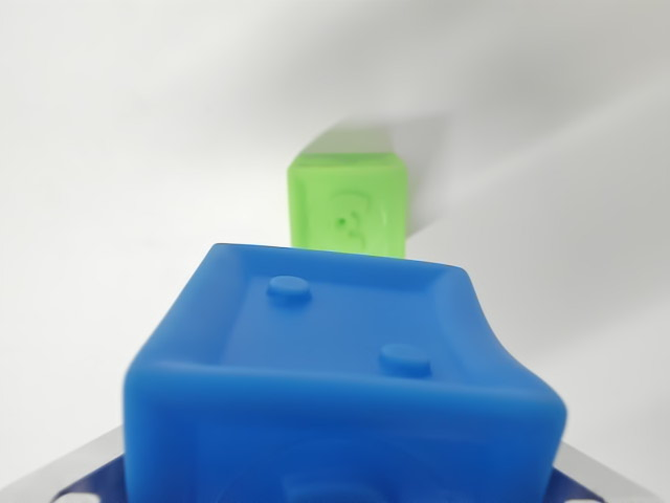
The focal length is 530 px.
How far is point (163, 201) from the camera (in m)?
0.29
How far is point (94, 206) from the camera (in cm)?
29.5
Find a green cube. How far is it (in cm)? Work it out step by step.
Position in the image: (348, 198)
Endpoints: (290, 205), (406, 205)
Span in pixels = 406 - 290 = 116 px
Physical span ≈ 5.3 cm
Depth = focal length × physical span / span in pixels = 530 × 5.3 / 116 = 24.2 cm
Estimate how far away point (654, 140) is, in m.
0.28
